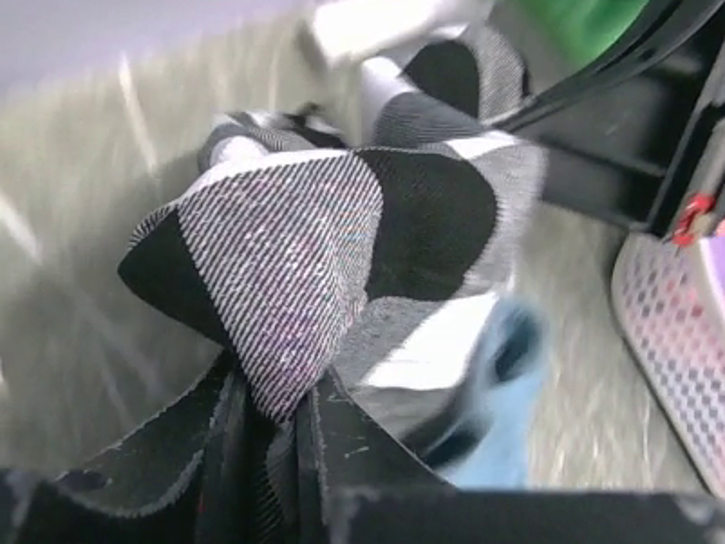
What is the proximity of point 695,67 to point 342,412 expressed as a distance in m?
0.227

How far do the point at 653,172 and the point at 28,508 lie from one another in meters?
0.282

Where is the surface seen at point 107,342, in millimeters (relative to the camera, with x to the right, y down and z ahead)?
(-98, 27, 265)

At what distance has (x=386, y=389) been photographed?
161 mm

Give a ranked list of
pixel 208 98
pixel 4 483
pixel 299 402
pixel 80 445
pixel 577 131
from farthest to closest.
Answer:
pixel 208 98 > pixel 577 131 > pixel 80 445 > pixel 299 402 > pixel 4 483

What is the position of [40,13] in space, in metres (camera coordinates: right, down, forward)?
(-0.106, -0.085, 0.225)

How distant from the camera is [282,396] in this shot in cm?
12.2

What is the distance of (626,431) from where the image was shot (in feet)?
1.740

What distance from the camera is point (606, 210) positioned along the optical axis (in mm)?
286

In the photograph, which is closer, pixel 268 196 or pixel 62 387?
pixel 268 196

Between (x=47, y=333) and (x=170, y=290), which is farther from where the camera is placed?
(x=47, y=333)

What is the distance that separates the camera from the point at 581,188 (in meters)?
0.285

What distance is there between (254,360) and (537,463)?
35.6cm

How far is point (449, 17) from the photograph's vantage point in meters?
0.498

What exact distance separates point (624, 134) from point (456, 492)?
0.271m

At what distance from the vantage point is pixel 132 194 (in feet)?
0.963

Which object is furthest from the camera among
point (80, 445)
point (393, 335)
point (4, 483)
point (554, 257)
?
point (554, 257)

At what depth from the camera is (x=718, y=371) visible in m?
0.524

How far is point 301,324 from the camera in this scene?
0.402 feet

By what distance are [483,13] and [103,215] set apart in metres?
0.343

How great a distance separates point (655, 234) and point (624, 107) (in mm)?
50

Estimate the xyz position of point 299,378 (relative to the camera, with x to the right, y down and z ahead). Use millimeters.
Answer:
(-11, 18, 122)

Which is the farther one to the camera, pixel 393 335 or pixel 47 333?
pixel 47 333
